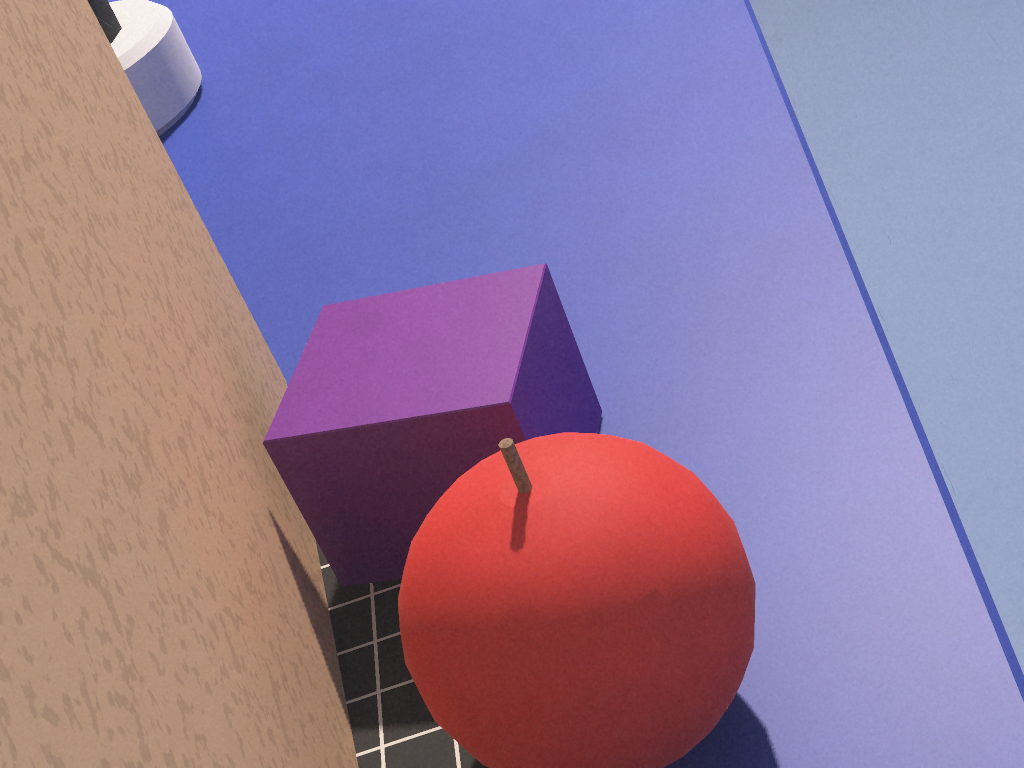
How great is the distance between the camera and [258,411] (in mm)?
355

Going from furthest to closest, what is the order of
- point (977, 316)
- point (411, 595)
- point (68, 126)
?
point (977, 316) → point (68, 126) → point (411, 595)

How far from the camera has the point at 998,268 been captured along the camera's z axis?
1870 mm

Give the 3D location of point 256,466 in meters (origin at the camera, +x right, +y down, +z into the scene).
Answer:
(-0.054, 0.018, 0.324)

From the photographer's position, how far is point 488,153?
0.492 meters

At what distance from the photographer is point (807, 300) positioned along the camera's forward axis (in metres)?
0.372

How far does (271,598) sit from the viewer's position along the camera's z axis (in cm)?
28.3

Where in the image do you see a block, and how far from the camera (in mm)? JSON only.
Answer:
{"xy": [420, 406], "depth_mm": 309}

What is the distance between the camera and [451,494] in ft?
0.871

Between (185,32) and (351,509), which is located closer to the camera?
(351,509)

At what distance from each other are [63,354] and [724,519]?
0.114 m

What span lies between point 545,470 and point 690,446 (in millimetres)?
93

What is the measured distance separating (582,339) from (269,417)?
0.083 m

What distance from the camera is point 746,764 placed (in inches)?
10.59

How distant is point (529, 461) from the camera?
0.855ft

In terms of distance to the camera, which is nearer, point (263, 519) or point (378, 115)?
point (263, 519)

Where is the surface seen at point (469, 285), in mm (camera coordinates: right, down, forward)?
(-10, -22, 341)

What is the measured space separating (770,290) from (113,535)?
0.219 m
